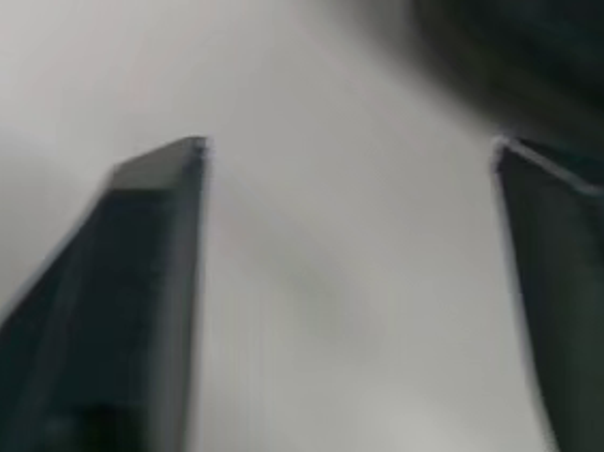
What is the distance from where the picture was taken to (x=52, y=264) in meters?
0.07

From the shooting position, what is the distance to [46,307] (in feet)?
0.23

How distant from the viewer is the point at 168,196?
0.259 feet

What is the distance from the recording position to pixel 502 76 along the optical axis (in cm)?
15.9

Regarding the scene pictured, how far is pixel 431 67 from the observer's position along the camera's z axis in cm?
16.7

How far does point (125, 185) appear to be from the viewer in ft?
0.27

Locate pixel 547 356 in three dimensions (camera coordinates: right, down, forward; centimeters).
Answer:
(2.4, 1.3, 8.6)

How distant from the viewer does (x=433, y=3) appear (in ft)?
0.53

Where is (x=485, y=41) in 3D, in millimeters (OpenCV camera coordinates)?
(34, -35, 157)

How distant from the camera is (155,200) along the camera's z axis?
78 millimetres

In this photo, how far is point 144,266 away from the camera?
0.234 feet
